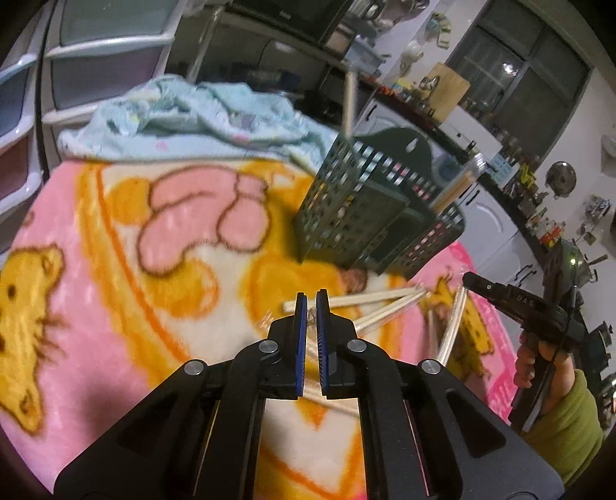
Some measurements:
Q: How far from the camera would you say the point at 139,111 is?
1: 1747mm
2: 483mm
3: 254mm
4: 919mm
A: 3: 254mm
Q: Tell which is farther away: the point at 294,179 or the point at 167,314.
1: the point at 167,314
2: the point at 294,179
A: 2: the point at 294,179
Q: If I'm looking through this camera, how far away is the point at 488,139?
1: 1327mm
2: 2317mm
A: 1: 1327mm
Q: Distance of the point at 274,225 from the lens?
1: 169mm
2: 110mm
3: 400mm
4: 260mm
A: 4: 260mm
